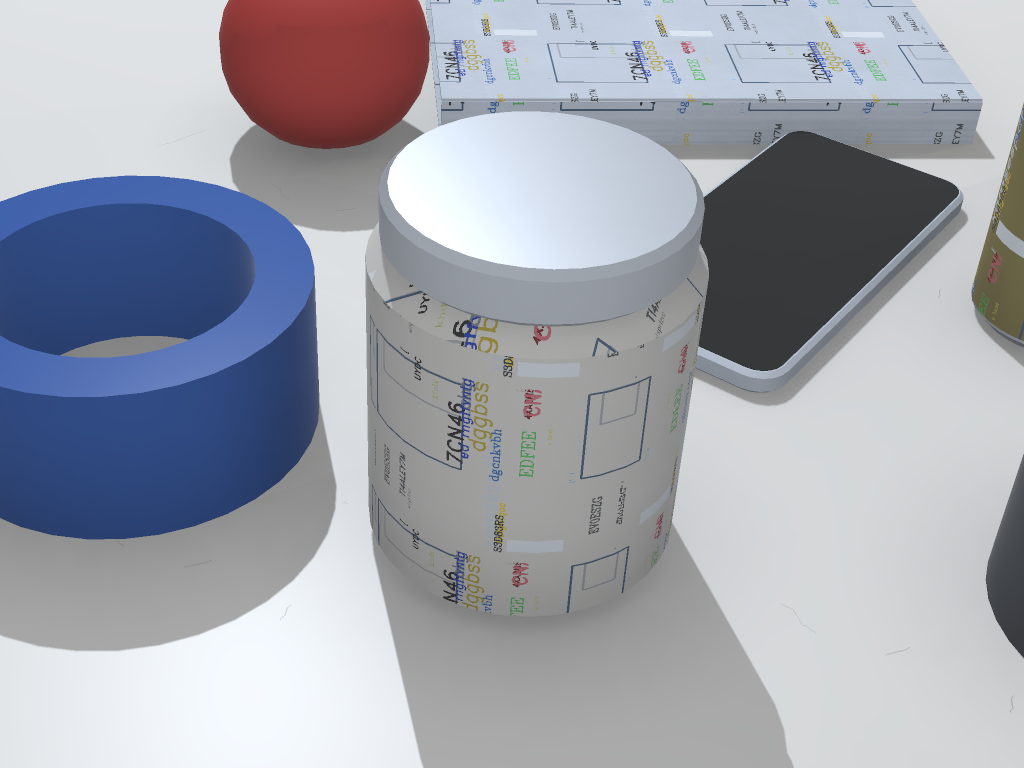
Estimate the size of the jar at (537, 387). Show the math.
Physical size ≈ 12.5 cm
Edge pixels: (537, 111), (537, 615)
Apparent size = 615 - 111 = 504 px
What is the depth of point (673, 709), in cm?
36.5
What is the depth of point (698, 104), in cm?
57.9
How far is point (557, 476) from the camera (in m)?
0.351
